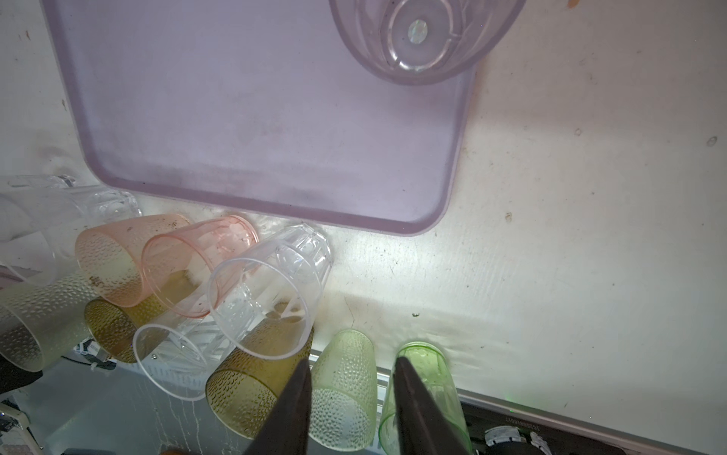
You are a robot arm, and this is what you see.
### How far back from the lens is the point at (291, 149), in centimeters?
23.2cm

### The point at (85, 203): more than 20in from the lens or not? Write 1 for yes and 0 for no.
0

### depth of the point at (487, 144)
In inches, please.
7.8in

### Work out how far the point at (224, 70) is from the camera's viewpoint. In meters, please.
0.223m

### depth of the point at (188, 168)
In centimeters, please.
26.3cm

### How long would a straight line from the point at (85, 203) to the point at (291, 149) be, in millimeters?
216mm

